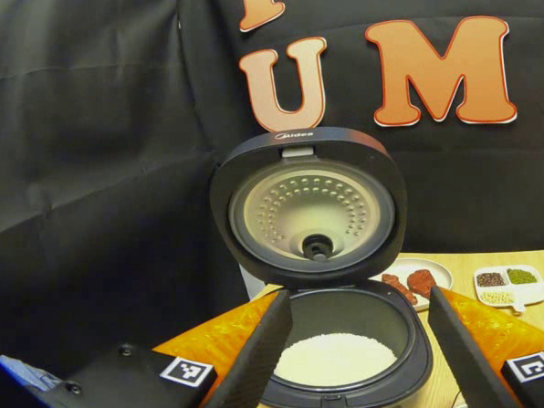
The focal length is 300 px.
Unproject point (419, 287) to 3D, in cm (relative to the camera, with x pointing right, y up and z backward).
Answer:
(29.2, -20.9, -52.9)

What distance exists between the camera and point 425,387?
0.946 feet

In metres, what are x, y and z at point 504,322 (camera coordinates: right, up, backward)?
(0.090, -0.062, -0.084)

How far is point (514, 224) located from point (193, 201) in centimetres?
101.9

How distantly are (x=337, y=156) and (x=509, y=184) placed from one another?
54.7cm

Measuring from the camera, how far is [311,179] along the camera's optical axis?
1.035 ft

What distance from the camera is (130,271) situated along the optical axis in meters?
0.803

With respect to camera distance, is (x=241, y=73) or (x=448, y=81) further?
(x=241, y=73)

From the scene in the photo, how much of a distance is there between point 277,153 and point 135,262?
738 mm

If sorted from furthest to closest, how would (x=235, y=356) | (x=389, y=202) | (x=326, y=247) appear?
(x=326, y=247) > (x=389, y=202) > (x=235, y=356)

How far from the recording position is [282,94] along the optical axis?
794mm

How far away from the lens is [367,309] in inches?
15.40

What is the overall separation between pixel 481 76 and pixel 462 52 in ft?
0.255

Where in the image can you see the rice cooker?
(342,378)

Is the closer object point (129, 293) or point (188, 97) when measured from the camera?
point (129, 293)

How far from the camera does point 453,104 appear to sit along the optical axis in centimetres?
52.9

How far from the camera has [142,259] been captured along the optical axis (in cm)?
84.7

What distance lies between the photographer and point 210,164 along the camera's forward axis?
112.1 cm
